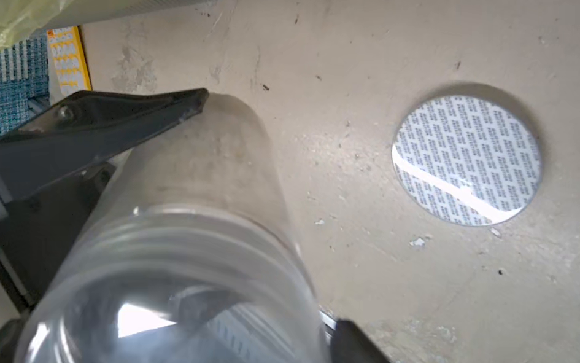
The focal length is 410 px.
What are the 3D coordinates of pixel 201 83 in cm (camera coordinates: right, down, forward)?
(-9.5, -9.8, 42.9)

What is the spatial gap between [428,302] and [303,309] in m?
0.30

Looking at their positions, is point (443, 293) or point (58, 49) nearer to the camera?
point (443, 293)

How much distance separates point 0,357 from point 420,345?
35.6 cm

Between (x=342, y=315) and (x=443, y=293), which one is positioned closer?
(x=443, y=293)

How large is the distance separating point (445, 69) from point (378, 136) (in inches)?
2.57

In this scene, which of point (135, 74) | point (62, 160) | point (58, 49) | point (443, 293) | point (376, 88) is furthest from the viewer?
point (58, 49)

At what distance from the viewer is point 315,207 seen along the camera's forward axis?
0.40 meters

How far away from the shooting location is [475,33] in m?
0.29

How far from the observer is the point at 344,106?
13.94 inches

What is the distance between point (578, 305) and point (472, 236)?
6.1 centimetres

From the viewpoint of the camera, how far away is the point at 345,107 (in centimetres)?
35.4

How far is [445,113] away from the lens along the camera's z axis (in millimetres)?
315

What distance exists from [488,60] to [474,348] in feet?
0.64

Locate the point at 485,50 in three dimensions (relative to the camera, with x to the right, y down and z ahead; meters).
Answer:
(0.118, -0.079, 0.293)

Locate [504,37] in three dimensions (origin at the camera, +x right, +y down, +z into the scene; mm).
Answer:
(126, -85, 285)

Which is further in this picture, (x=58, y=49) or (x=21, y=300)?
(x=58, y=49)

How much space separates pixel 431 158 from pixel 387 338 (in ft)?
0.51

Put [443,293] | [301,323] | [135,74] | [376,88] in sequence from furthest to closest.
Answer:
[135,74]
[443,293]
[376,88]
[301,323]

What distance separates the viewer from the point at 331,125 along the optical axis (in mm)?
366

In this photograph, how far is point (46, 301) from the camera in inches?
3.14

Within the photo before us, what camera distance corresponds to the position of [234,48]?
392 millimetres

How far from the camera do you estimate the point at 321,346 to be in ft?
0.30
